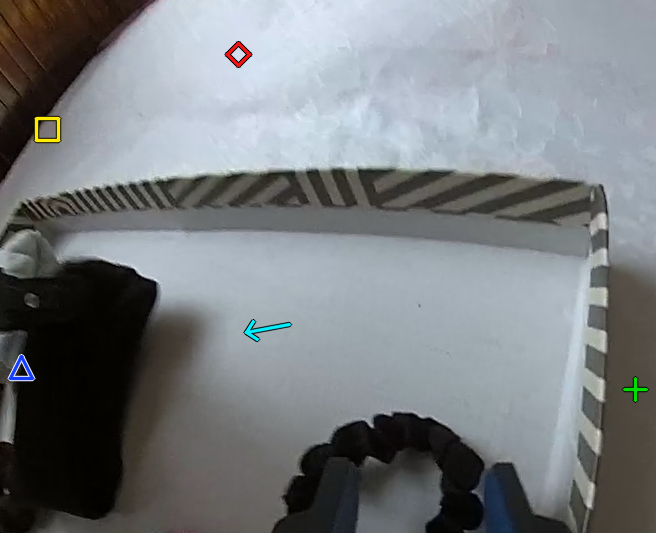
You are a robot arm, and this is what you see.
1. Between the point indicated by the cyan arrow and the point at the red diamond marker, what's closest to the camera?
It looks like the point indicated by the cyan arrow is nearer.
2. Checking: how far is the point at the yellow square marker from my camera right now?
0.431 metres or so.
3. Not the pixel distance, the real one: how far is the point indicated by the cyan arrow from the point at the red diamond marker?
About 0.198 metres.
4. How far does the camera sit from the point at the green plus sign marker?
It's roughly 0.129 metres from the lens.
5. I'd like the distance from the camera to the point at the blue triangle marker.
I'd say 0.182 metres.
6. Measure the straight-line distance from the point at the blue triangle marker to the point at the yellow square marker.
Close to 0.340 metres.
